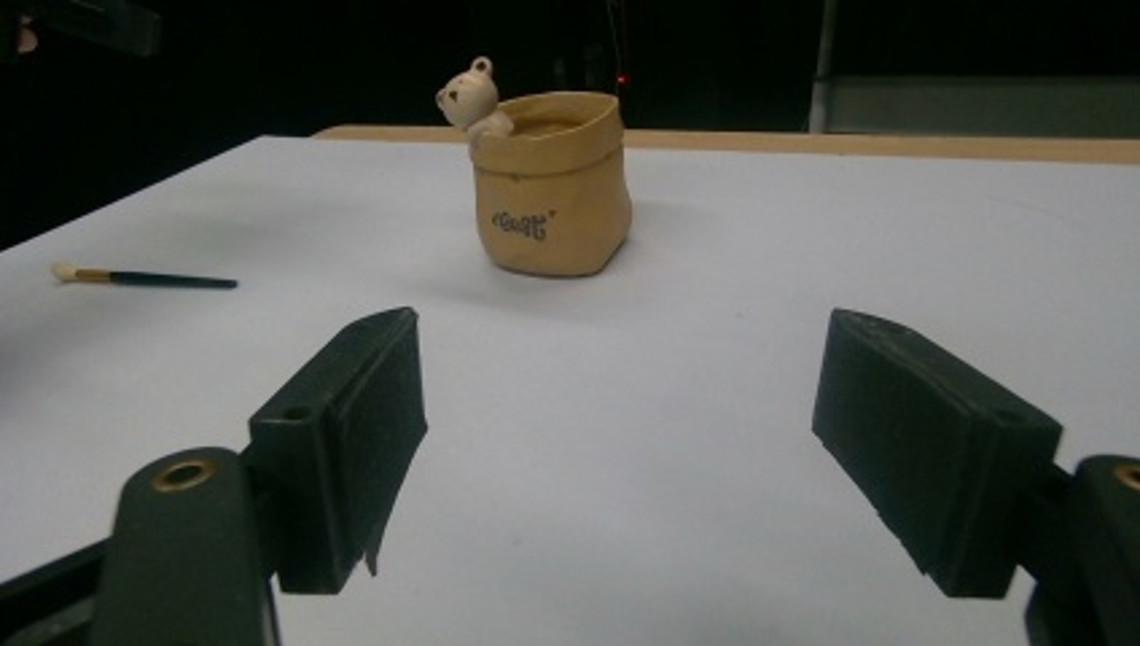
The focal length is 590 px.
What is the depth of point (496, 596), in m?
0.170
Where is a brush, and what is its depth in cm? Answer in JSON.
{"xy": [143, 278], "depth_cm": 38.4}
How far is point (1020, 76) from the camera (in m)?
1.254
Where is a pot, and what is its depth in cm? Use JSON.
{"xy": [552, 187], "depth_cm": 27.5}
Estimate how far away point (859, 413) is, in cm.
8.8
